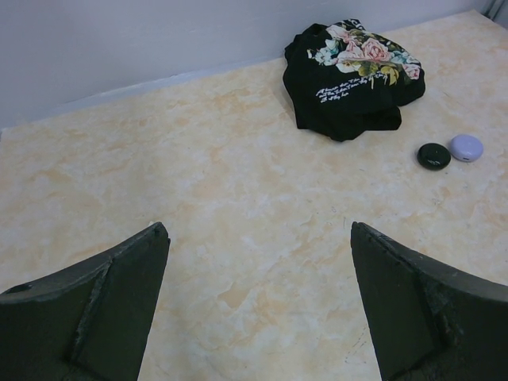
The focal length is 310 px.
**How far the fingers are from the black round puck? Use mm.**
437 millimeters

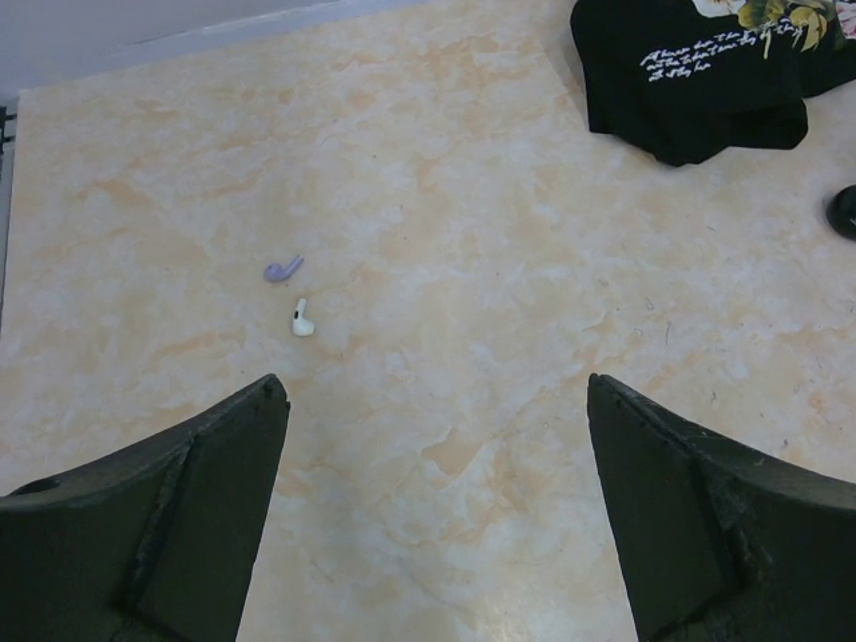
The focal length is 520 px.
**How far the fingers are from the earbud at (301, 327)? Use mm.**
268 millimeters

